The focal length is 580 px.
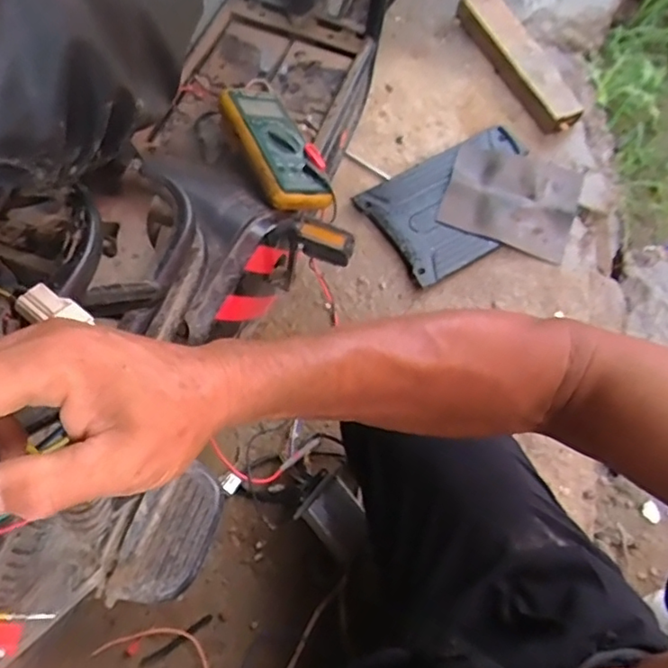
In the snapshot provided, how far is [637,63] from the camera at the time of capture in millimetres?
1284

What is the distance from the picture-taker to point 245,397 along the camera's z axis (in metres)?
0.28

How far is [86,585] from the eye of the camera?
1.846 feet

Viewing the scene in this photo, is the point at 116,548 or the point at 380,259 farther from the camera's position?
the point at 380,259

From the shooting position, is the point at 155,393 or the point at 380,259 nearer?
the point at 155,393

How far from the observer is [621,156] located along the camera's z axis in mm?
1524

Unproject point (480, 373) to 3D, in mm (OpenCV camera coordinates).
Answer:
(87, 23, 346)

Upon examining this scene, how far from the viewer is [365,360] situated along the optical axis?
319mm

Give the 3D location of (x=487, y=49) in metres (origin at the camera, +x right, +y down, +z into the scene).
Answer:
(0.333, -0.616, 1.255)

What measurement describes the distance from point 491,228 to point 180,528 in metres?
0.74

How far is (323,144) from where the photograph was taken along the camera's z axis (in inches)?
31.81

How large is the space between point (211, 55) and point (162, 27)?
2.175 ft

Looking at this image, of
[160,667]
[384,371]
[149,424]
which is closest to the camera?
[149,424]

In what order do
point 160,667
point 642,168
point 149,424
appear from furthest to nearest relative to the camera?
point 642,168, point 160,667, point 149,424

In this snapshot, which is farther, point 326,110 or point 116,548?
point 326,110

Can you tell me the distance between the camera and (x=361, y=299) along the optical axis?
100.1 cm

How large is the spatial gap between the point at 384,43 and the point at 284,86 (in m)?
0.57

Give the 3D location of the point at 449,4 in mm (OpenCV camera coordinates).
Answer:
(258, -733, 1289)

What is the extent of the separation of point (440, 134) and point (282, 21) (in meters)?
0.41

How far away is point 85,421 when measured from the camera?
240 millimetres

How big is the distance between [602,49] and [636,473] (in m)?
1.35

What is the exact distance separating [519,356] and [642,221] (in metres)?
1.31

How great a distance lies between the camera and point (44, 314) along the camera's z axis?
32.2 cm
